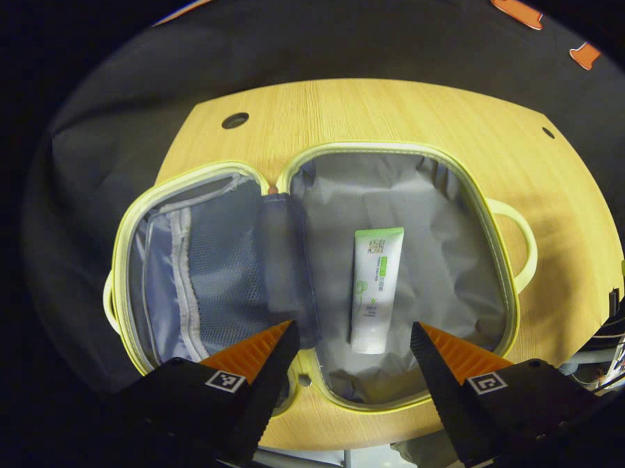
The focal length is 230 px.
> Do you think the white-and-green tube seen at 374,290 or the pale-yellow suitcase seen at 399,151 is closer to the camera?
The white-and-green tube, it seems.
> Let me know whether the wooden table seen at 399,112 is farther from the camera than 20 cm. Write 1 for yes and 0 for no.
1
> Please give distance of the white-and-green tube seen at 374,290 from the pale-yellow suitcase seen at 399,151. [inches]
roughly 7.6 in
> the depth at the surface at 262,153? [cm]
About 35.4 cm from the camera.
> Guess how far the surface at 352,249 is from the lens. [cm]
Its depth is about 26.5 cm.
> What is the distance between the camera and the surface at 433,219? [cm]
26.7 cm.
